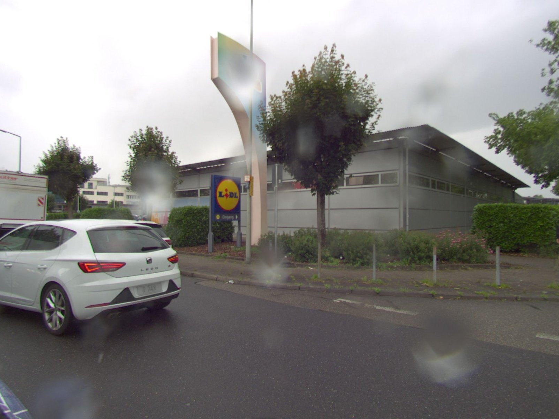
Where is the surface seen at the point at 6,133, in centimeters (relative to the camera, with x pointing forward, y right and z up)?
(2923, -2354, 632)

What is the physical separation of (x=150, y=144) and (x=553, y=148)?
25334 millimetres

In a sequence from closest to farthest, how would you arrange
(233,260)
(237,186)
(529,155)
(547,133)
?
(233,260) → (237,186) → (547,133) → (529,155)

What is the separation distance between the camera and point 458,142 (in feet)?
57.0

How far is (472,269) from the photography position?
9481 mm

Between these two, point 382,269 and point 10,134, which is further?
point 10,134

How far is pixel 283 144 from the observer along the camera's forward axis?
11268 mm

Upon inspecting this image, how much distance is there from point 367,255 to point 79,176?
81.1 ft

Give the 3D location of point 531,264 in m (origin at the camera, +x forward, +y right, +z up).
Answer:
(10.22, 7.21, -1.54)

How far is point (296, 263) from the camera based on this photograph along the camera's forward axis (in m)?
10.5

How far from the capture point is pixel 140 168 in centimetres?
1844

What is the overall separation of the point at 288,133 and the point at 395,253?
5010 millimetres

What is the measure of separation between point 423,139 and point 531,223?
5745 mm

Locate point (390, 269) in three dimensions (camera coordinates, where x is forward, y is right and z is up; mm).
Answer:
(9520, 2979, -1559)

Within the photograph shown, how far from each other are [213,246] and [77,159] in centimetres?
2054

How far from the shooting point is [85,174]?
1077 inches

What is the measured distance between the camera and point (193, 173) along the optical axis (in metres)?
26.1

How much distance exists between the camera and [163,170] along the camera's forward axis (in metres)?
19.4

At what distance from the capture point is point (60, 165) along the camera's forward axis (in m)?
25.9

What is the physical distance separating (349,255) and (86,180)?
25.7 m

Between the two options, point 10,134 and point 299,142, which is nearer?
point 299,142

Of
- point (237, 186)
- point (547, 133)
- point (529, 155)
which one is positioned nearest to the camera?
point (237, 186)

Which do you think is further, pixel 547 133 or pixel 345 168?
pixel 547 133
